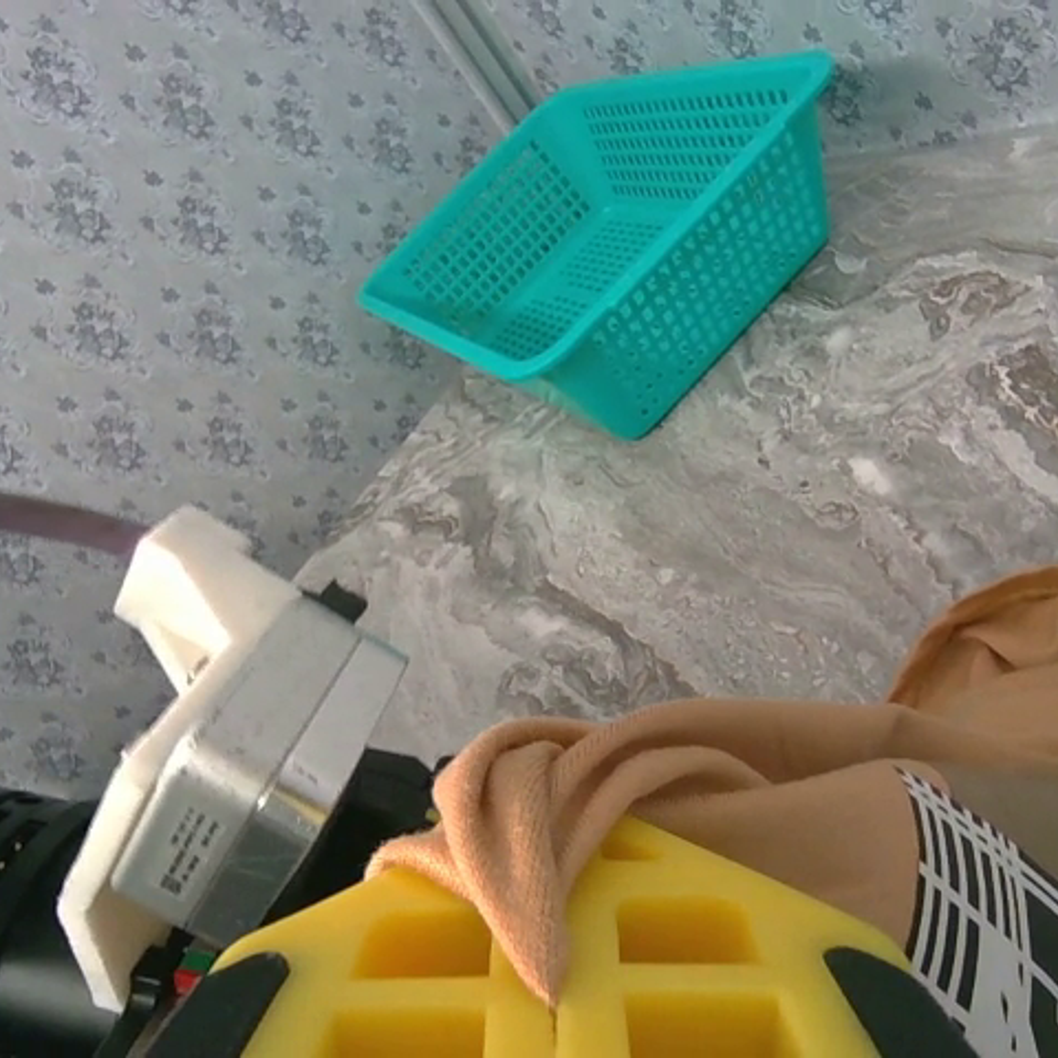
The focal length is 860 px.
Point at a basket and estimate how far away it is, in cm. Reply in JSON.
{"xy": [627, 241], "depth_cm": 71.5}
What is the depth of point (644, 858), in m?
0.079
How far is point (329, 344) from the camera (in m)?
0.758
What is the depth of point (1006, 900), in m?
0.110
